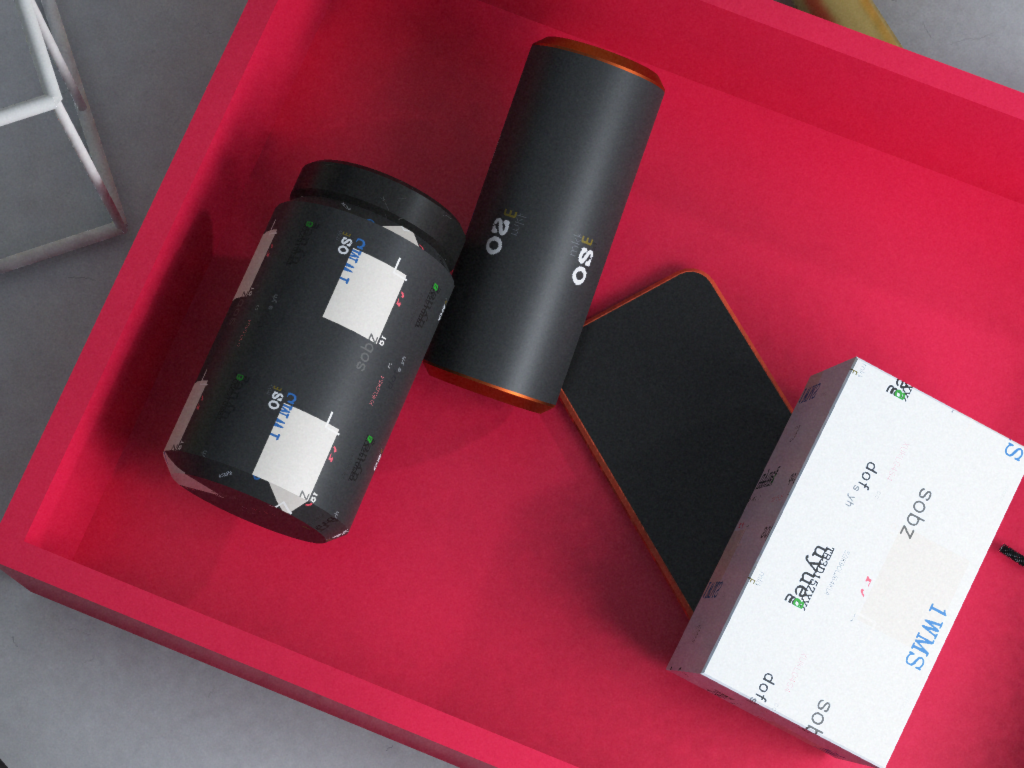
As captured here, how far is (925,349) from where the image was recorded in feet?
2.684

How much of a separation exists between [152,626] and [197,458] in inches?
2.36

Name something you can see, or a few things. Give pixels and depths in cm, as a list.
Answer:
- box (850, 562): 72.0 cm
- jar (318, 352): 72.1 cm

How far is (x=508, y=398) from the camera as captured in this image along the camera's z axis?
2.507 ft

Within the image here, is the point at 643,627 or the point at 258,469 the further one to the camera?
the point at 643,627

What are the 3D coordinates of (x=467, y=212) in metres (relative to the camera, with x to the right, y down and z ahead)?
(-0.018, -0.068, 0.831)

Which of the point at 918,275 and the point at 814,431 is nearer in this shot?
the point at 814,431

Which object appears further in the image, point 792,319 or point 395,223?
point 792,319

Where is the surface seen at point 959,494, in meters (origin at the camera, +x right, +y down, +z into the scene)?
(0.156, 0.039, 0.727)

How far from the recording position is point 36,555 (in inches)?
28.41

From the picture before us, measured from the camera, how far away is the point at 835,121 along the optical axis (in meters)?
0.830

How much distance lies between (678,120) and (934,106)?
0.109m

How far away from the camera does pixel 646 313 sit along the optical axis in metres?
0.812

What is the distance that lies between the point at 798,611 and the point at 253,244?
0.266 m

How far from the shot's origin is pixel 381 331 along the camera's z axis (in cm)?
73.1

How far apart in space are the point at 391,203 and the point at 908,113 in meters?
0.207

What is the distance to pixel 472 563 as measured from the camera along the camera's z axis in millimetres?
795

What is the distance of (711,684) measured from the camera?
731 mm
